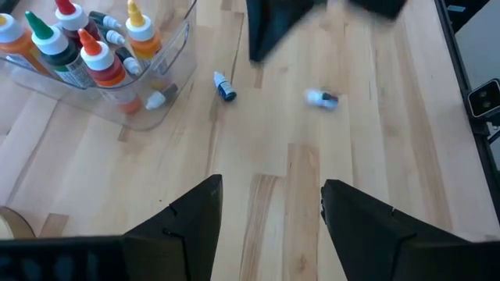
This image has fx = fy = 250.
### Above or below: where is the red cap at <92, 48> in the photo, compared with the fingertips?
above

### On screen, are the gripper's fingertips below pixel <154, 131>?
yes

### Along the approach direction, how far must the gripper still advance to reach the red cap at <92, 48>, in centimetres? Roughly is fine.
18

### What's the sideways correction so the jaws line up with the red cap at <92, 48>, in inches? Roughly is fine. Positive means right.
-7

